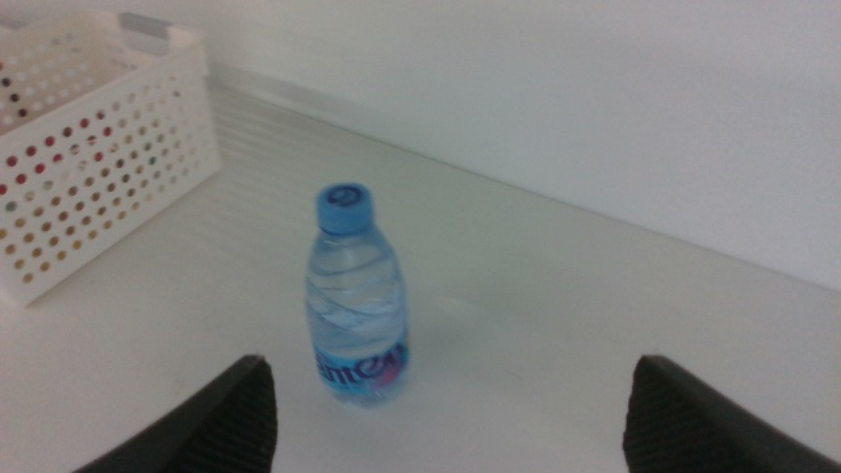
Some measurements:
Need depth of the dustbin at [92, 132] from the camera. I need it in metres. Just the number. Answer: 0.486
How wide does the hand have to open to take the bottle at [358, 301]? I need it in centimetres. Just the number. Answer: 6.1
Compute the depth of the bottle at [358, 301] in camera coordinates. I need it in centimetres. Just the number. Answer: 34.5
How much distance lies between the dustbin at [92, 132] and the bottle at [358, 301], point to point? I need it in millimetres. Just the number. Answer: 297
